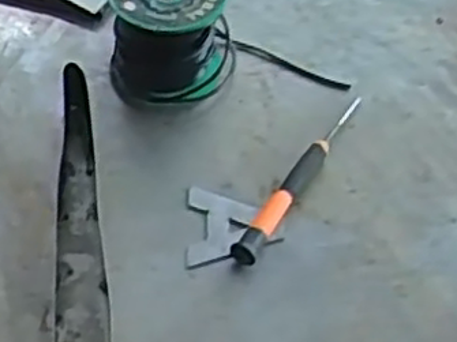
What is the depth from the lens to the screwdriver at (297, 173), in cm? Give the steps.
Opposite edges: (361, 100), (236, 262)
True span parallel to the image plane: about 11.8 cm
Apparent span = sqrt((361 - 236)^2 + (262 - 100)^2) = 205 px
Focal length: about 910 px
Depth = focal length * true span / apparent span = 910 * 11.8 / 205 = 52.4 cm
